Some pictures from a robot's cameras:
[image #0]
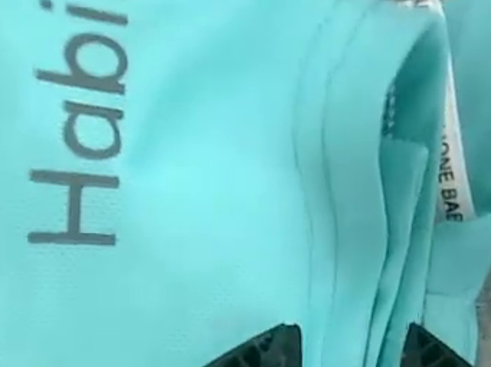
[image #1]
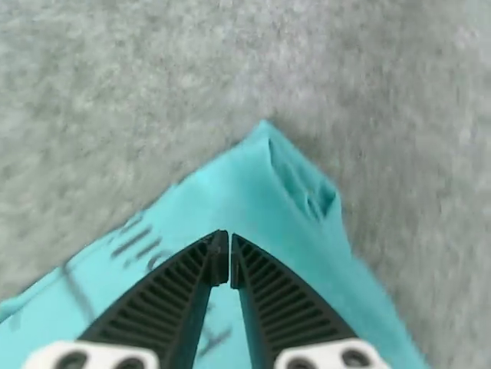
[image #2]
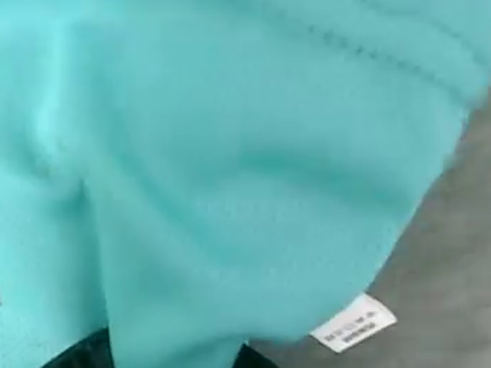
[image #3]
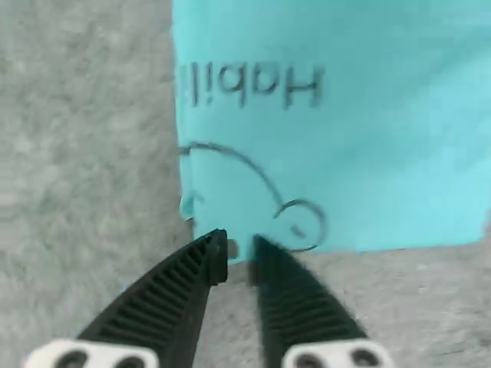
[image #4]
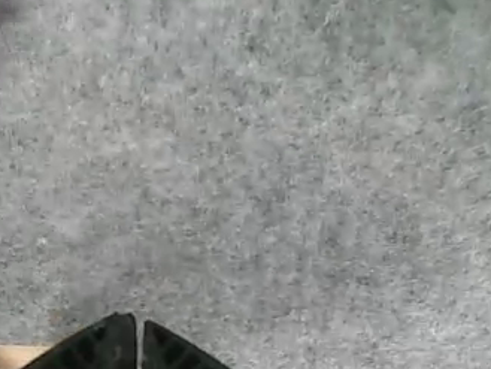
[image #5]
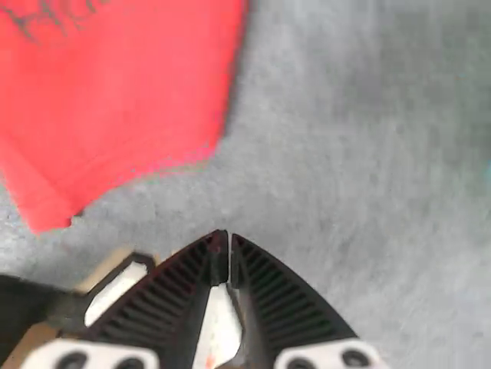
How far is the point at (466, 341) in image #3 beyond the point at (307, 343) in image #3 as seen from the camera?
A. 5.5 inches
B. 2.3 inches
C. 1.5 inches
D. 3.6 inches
A
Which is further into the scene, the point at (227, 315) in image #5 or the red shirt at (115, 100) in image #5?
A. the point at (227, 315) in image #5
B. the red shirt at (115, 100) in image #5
A
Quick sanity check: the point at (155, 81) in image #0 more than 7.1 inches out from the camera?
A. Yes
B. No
B
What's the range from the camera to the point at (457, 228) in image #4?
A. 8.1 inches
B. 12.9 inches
A
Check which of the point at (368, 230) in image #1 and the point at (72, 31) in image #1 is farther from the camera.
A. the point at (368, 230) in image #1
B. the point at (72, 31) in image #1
A
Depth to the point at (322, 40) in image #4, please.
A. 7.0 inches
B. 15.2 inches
A
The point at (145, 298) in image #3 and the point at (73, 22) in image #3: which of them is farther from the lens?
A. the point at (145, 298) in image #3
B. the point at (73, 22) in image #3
B
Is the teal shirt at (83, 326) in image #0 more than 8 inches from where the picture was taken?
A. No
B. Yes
A
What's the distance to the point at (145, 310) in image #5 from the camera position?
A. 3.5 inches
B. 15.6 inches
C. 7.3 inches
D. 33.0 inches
A
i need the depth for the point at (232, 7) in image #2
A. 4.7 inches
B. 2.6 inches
A
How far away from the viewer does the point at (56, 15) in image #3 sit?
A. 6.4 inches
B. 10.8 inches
A
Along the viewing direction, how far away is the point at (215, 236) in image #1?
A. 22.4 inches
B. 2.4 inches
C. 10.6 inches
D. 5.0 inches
D
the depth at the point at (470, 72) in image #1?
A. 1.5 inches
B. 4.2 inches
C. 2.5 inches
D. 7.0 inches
D
